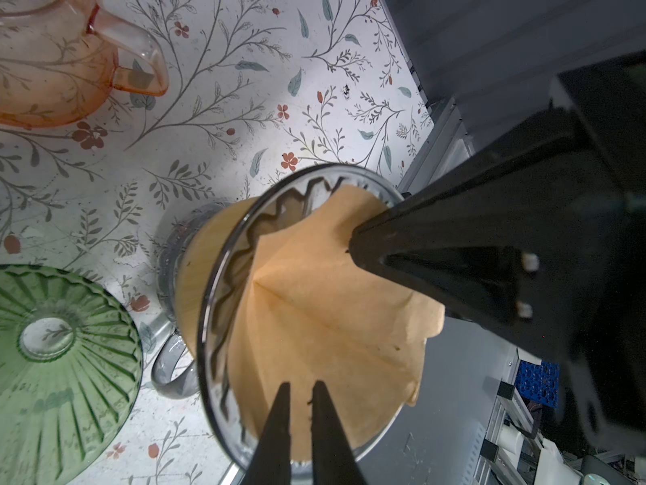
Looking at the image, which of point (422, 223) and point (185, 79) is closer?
point (422, 223)

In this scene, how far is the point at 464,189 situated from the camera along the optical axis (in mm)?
97

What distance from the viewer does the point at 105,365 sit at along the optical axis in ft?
0.468

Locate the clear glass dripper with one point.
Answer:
(225, 302)

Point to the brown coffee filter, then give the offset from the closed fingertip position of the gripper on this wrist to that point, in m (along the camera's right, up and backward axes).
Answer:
[332,319], offset (0.013, 0.013, -0.050)

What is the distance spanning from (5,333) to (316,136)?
0.930 feet

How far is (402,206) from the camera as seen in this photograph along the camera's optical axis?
0.366 ft

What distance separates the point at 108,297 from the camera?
122 millimetres

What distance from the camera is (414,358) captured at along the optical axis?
13.8 centimetres

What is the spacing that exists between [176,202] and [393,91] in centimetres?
31.9

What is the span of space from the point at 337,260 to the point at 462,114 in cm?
48.8

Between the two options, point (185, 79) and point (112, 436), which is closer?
point (112, 436)

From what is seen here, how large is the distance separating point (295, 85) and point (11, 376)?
0.305 m

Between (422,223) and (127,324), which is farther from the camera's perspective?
(127,324)

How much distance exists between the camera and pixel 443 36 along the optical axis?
43.3 centimetres

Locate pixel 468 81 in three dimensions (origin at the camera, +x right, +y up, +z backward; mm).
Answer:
(232, 243, -460)

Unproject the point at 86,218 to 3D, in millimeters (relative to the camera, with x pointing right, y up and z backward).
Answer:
(-164, 16, -174)

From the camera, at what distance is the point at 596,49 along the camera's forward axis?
0.365 metres

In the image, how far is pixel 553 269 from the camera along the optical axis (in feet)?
0.251
